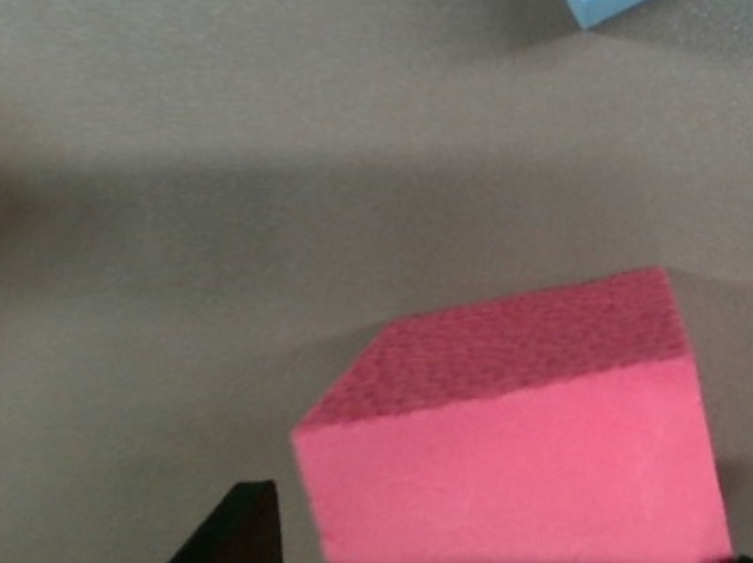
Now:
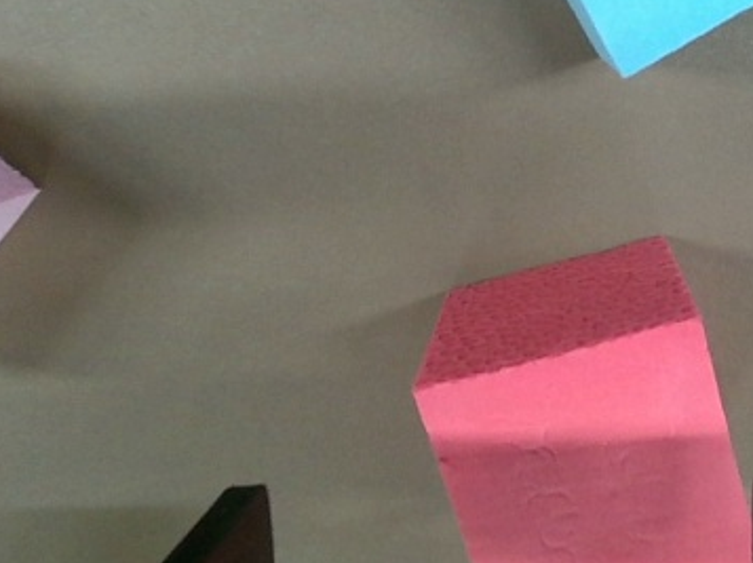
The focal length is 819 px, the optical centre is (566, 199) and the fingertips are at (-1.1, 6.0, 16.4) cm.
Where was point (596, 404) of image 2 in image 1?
[543, 472]
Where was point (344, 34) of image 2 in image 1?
out of view
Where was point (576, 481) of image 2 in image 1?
out of view
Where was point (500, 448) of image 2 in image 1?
[408, 526]
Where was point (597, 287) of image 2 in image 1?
[567, 319]
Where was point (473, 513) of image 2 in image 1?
out of view
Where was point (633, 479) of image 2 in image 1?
out of view
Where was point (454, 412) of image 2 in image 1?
[346, 471]
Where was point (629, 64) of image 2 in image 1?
out of view
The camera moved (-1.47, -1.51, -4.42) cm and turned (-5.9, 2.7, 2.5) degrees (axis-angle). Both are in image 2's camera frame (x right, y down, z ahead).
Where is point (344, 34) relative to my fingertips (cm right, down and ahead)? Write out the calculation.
In image 1: out of view, so can't triangulate
Depth ≈ 20.2 cm
Right of the camera = (x - centre x) · depth / focal length = (344 - 566) · 20.2 / 819 = -5.5 cm
Down from the camera = (y - centre y) · depth / focal length = (34 - 199) · 20.2 / 819 = -4.1 cm
Offset = (right, down, depth) - fingertips = (-5.5, -4.1, 20.2) - (-1.1, 6.0, 16.4) = (-4.4, -10.1, 3.8) cm
Between the fingers? no
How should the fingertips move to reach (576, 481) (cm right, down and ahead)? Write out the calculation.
In image 1: out of view, so can't triangulate
Depth ≈ 16.8 cm
Right of the camera = (x - centre x) · depth / focal length = (576 - 566) · 16.8 / 819 = 0.2 cm
Down from the camera = (y - centre y) · depth / focal length = (481 - 199) · 16.8 / 819 = 5.8 cm
Offset = (right, down, depth) - fingertips = (0.2, 5.8, 16.8) - (-1.1, 6.0, 16.4) = (1.3, -0.2, 0.4) cm
Between the fingers? yes
